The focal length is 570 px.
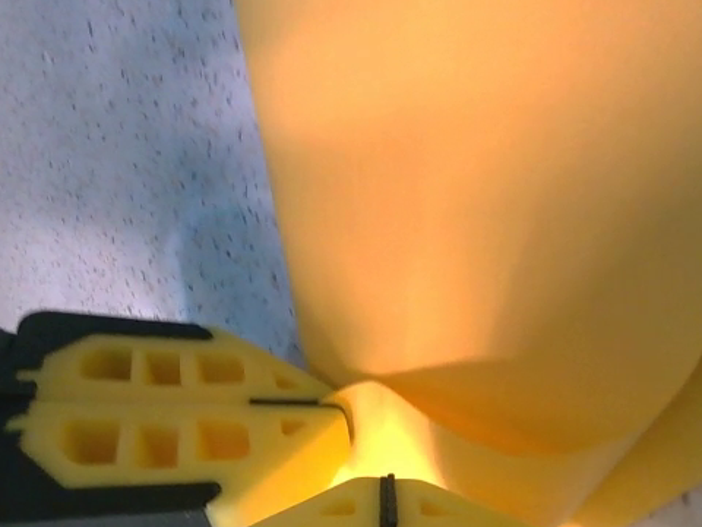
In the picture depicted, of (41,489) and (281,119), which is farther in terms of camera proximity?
(281,119)

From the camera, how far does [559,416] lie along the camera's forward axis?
0.292 feet

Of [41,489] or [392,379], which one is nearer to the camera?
[41,489]

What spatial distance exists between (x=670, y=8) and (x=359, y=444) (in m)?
0.101

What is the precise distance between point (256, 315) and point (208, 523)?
6.8 cm

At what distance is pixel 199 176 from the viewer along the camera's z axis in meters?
0.170

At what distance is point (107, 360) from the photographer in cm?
12.6

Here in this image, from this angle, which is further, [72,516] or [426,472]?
[426,472]

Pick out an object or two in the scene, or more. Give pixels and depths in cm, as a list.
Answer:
- paper (497, 160): 9.1 cm

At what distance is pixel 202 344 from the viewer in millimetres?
133

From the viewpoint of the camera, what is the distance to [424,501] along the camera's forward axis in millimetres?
79

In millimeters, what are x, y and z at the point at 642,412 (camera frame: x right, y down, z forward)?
(42, 21, 78)

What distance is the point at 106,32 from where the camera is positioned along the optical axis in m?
0.203

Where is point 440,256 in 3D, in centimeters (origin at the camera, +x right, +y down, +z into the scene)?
(1.6, -0.1, 10.4)

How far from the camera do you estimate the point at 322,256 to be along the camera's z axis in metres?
0.131

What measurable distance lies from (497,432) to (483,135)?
5.1 centimetres

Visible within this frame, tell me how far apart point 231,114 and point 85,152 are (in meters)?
0.121

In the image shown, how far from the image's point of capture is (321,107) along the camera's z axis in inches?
4.84
